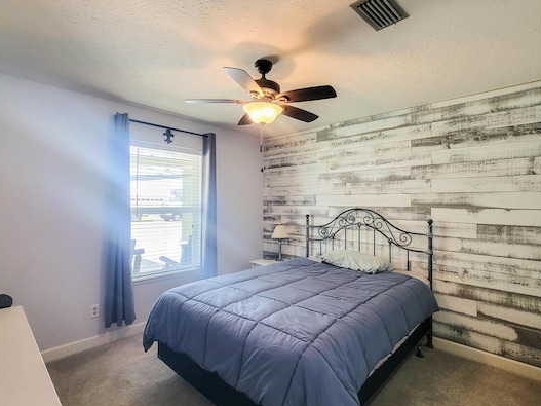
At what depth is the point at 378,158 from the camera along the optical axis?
134 inches

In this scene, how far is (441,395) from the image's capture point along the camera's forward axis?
87.0 inches

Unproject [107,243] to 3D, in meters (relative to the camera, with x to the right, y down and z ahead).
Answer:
(-1.69, 0.41, 3.01)

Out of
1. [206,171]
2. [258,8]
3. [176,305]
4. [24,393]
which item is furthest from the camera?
[206,171]

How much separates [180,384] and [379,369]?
5.03 ft

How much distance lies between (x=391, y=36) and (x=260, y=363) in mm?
2124

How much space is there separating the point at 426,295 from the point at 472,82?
195cm

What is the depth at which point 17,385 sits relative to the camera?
1.13 m

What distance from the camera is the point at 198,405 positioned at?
82.5 inches

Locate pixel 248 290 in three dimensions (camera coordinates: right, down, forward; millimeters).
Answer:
(-178, 724, 2419)

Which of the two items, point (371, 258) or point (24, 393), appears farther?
point (371, 258)

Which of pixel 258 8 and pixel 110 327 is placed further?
pixel 110 327

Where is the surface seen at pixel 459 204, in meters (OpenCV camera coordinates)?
(1.86, 0.01, 2.81)

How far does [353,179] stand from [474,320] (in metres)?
1.89

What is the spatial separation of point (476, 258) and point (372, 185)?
4.18 ft

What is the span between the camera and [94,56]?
2.12 meters

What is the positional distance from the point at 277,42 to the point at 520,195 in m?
2.43

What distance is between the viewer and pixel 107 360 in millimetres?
2697

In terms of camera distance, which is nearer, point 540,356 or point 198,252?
point 540,356

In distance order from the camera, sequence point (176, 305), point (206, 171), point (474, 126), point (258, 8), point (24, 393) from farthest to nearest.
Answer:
point (206, 171)
point (474, 126)
point (176, 305)
point (258, 8)
point (24, 393)

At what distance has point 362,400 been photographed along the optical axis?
1831 millimetres

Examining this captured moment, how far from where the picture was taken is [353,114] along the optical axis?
343cm

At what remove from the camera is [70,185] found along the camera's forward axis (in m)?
2.81
